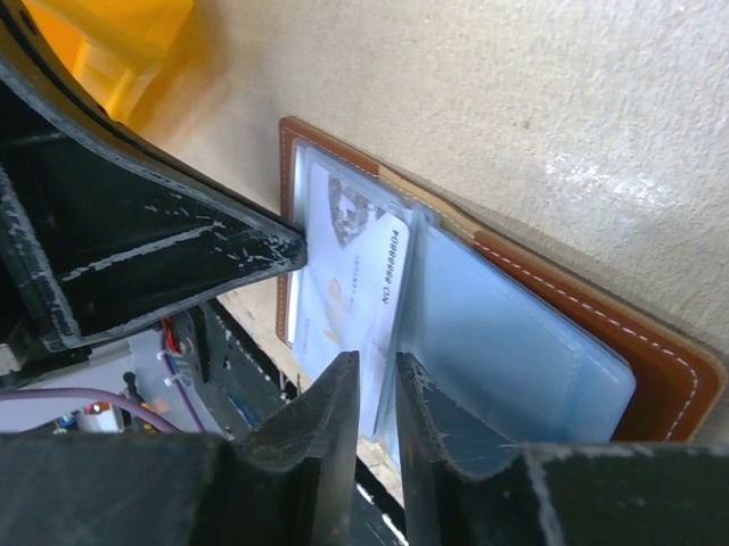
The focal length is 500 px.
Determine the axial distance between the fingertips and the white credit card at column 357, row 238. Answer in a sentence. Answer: The remaining forward travel before the fingers are even with the white credit card at column 357, row 238 is 3.3cm.
